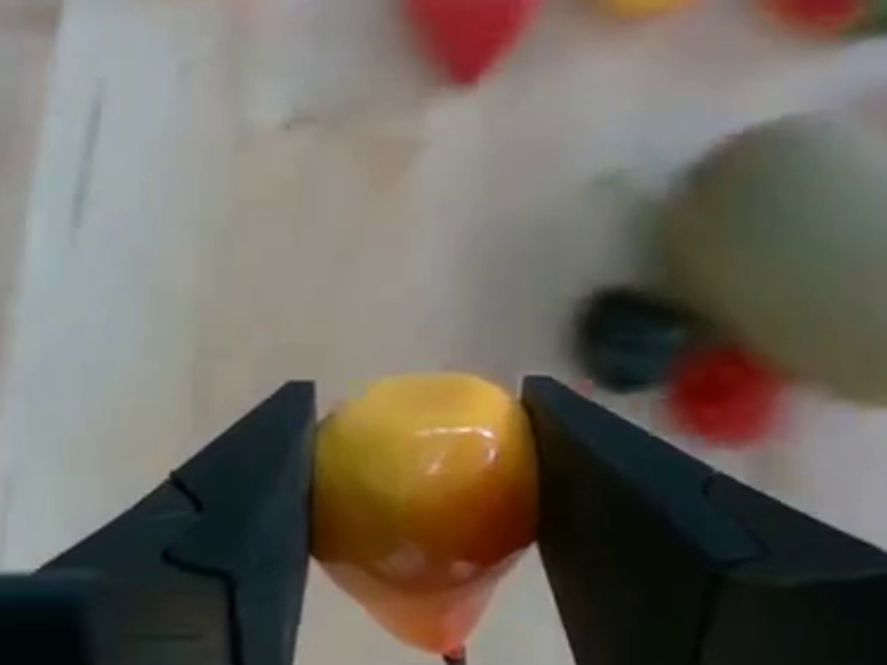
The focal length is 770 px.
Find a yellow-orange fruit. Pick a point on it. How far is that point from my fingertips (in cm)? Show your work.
Where the fingertips would meet: pixel (432, 423), depth ≈ 10.9 cm
Yellow-orange fruit: pixel (423, 477), depth ≈ 8.8 cm
Forward = object depth - fingertip depth = 8.8 - 10.9 = -2.1 cm
Right of the fingertips ≈ -0.3 cm
Down from the fingertips ≈ 0.3 cm
Distance = √(forward² + right² + down²) = √((-2.1)² + (-0.3)² + 0.3²) = 2.1 cm
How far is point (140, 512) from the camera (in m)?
0.069
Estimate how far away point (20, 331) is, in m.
0.172
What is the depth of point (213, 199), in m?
0.179
